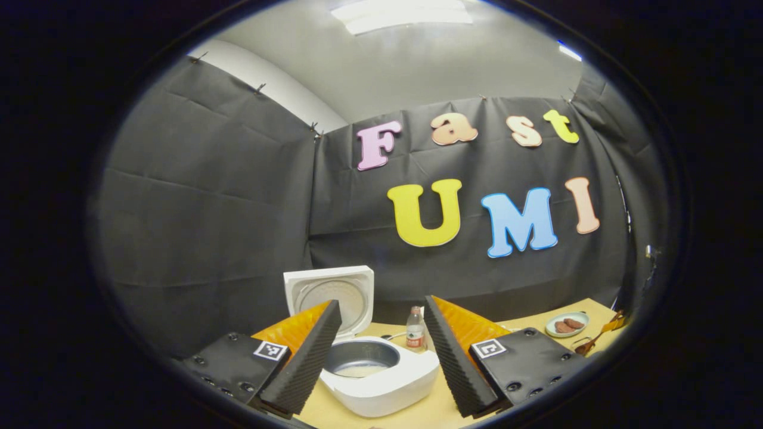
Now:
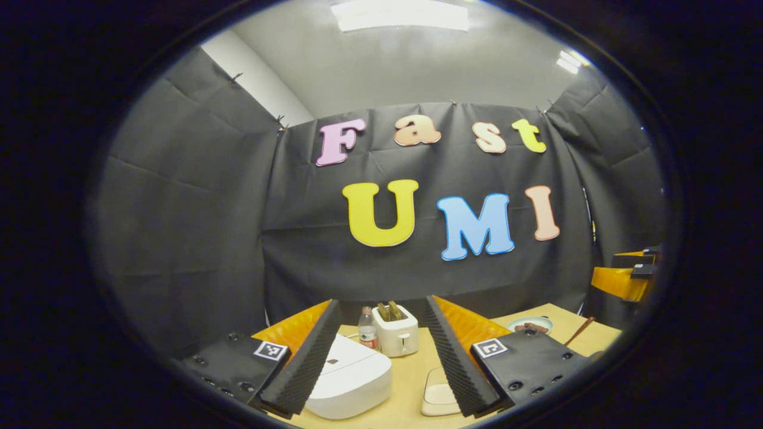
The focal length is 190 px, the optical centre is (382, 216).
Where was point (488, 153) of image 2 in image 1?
[525, 147]
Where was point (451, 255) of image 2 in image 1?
[497, 252]
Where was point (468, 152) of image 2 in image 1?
[506, 148]
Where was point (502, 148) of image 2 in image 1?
[538, 141]
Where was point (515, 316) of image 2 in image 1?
[556, 311]
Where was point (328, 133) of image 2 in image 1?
[365, 137]
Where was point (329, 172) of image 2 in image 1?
[371, 176]
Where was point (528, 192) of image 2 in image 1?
[568, 184]
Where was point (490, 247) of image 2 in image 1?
[534, 243]
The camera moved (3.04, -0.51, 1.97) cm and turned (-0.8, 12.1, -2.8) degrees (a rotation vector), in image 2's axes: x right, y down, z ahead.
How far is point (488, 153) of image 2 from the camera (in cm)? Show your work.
In image 1: (525, 147)
Lens distortion: too large to triangulate
Depth by eye ≈ 79.7 cm
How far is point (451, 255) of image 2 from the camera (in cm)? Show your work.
In image 1: (497, 252)
Lens distortion: too large to triangulate
Depth by eye ≈ 75.9 cm
